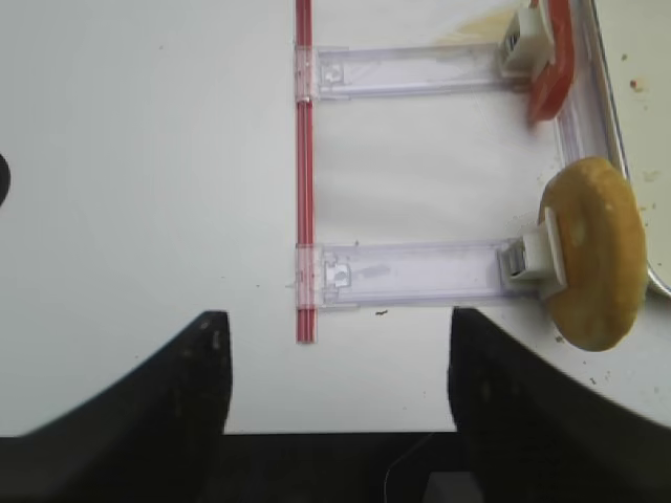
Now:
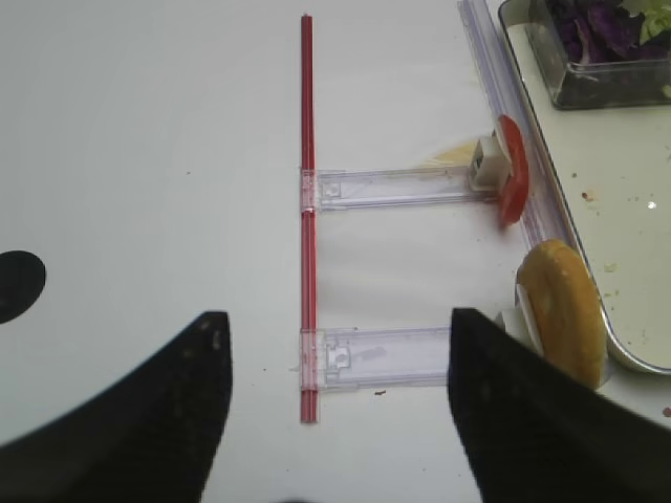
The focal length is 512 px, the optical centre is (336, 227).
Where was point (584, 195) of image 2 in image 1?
[633, 84]
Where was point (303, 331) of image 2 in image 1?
[299, 246]
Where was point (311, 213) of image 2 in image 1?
[308, 103]
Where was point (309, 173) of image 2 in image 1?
[306, 51]
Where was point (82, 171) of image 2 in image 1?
[36, 45]
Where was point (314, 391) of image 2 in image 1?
[311, 310]
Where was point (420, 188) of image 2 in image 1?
[438, 72]
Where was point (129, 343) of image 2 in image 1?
[109, 253]
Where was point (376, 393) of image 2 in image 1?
[378, 313]
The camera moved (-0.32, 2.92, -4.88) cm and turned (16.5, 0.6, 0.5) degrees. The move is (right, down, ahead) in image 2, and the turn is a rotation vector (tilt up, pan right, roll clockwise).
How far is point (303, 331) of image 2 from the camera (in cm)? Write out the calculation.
In image 1: (299, 246)
Lens distortion: small
With the camera's turn undone = (299, 246) rotated by (-16.5, -0.6, -0.5) degrees = (292, 400)
Parallax in y = 400 − 331 = 69 px
Pixels from centre = 400 − 227 = 173 px
Depth = (focal length × move down − pixels from centre × move ahead) ÷ parallax = (512 × 2.92 − 173 × (-4.88)) ÷ 69 = (1495.04 − (-844.24)) ÷ 69 = 2339.28 ÷ 69 = 33.9 cm
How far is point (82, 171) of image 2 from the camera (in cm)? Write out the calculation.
In image 1: (36, 45)
Lens distortion: small
With the camera's turn undone = (36, 45) rotated by (-16.5, -0.6, -0.5) degrees = (45, 201)
Parallax in x = 45 − 82 = -37 px
Pixels from centre = 45 − 336 = -291 px
Depth = (focal length × move right − pixels from centre × move ahead) ÷ parallax = (512 × (-0.32) − (-291) × (-4.88)) ÷ (-37) = (-163.84 − 1420.08) ÷ (-37) = -1583.92 ÷ (-37) = 42.8 cm
